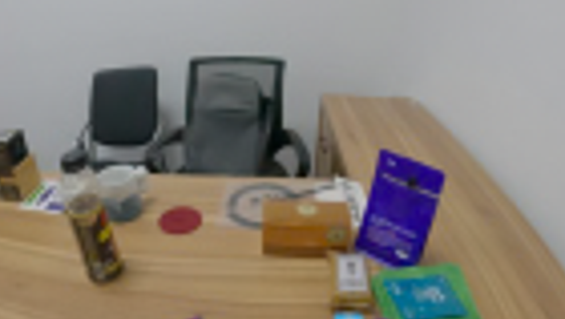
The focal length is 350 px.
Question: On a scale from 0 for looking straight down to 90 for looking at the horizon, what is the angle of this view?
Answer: approximately 63 deg

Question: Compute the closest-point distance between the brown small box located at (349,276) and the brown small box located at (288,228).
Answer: approximately 2.2 cm

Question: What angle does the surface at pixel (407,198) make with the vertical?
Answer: approximately 12 deg

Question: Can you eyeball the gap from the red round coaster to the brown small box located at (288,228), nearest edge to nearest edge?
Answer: approximately 14.8 cm

